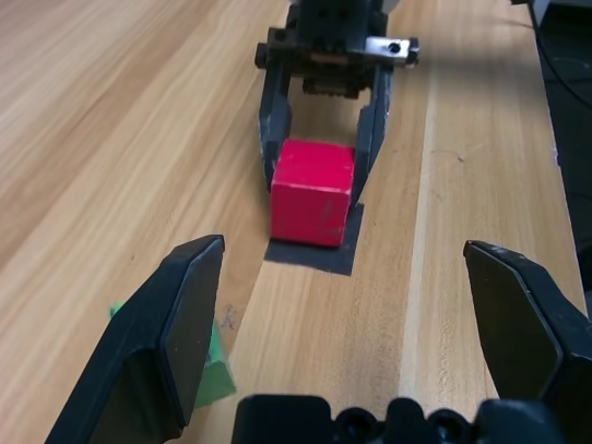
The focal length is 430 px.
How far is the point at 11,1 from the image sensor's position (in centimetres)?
47.0

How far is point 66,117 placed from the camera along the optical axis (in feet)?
1.097

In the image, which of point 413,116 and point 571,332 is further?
point 413,116

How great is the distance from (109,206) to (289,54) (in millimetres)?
144

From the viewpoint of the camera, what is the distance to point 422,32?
0.412m

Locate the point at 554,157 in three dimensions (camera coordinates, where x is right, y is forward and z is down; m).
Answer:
(0.183, 0.297, -0.046)

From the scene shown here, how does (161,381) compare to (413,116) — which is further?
(413,116)

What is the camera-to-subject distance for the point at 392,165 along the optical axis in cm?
29.3

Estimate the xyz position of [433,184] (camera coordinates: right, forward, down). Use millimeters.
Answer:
(90, 280, -24)

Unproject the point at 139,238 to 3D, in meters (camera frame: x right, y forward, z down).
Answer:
(-0.091, 0.256, 0.010)

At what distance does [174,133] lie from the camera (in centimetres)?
31.8

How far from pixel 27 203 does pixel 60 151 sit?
0.050m

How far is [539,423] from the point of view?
58mm

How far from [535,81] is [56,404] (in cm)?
40.6

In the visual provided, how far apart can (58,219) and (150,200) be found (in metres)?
0.054

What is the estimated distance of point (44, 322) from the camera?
22.2 centimetres

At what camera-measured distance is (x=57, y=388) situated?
0.656 ft

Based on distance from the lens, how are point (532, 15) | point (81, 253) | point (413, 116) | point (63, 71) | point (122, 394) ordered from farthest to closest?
point (532, 15)
point (63, 71)
point (413, 116)
point (81, 253)
point (122, 394)

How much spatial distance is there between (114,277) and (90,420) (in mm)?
187

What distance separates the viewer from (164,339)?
77 mm

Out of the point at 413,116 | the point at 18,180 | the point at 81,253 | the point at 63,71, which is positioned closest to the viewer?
the point at 81,253

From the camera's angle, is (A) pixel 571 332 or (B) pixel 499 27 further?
(B) pixel 499 27

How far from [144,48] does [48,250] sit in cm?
22.6
